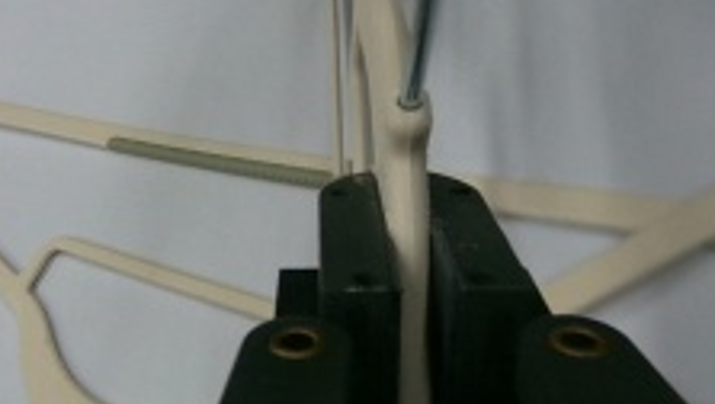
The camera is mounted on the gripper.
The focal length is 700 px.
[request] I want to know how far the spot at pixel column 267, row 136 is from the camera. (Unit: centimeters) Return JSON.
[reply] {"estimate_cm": 27.9}
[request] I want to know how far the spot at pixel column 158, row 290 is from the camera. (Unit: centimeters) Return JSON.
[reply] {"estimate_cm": 26.0}
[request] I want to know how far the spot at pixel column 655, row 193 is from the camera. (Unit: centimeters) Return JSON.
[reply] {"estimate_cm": 20.5}
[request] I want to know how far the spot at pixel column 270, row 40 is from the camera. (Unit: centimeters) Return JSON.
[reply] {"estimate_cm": 31.2}
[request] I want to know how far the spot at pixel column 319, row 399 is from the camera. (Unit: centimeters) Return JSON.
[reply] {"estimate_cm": 6.4}
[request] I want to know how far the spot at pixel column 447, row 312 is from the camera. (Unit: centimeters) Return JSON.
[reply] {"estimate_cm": 8.2}
